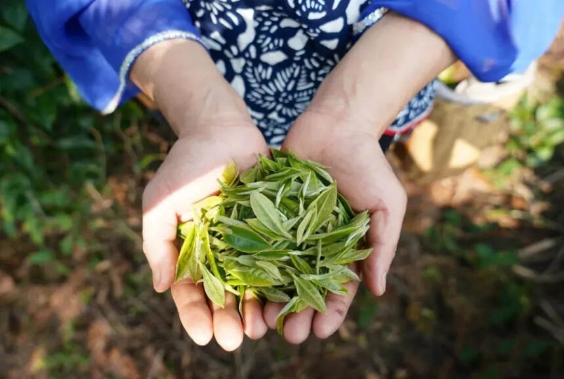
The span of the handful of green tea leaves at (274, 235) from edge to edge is 4.9 in.
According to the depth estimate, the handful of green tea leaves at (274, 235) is 20.4 in from the camera.
